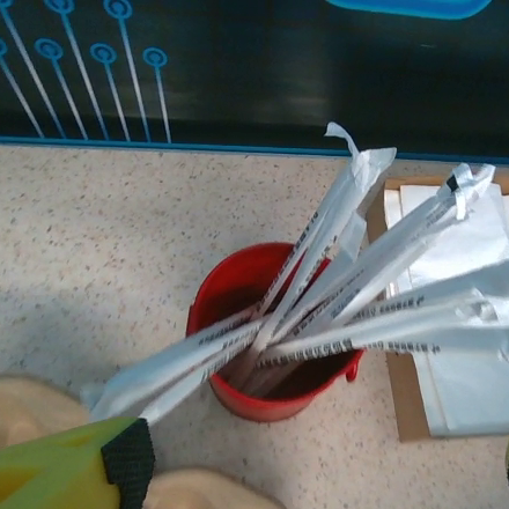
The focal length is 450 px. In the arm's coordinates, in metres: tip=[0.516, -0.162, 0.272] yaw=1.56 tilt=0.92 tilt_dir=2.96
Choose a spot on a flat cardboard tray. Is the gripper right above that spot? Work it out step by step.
Flat cardboard tray: pixel (401, 404)
Going straight down, the gripper lands at: (250, 470)
Gap right in the picture ≈ 0.109 m
Gap up in the picture ≈ 0.047 m
Picture right, in the arm's axes = (cos(yaw), sin(yaw)) = (cos(1.56), sin(1.56)) = (0.011, 1.000)
Picture up, in the arm's axes = (-sin(yaw), cos(yaw)) = (-1.000, 0.011)
Move = gap right * picture right + gap up * picture up = 0.109 * (0.011, 1.000) + 0.047 * (-1.000, 0.011) = (-0.046, 0.110) m
New position = tip + move = (0.516, -0.162) + (-0.046, 0.110) = (0.470, -0.052) m
Distance to move = sqrt((-0.046)^2 + 0.110^2) = 0.119 m
Lined up (within 0.02 m)? 0.119 >= 0.02, so no
